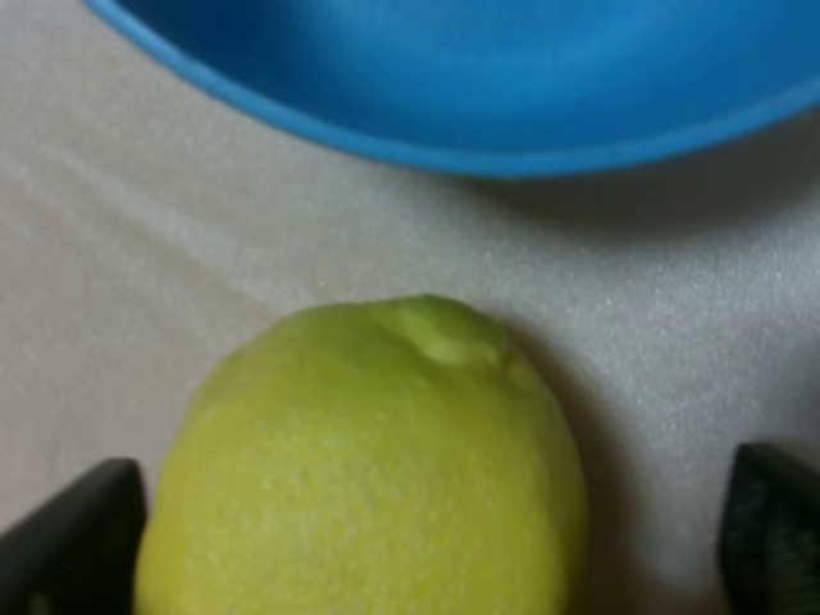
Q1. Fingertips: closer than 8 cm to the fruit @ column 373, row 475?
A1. yes

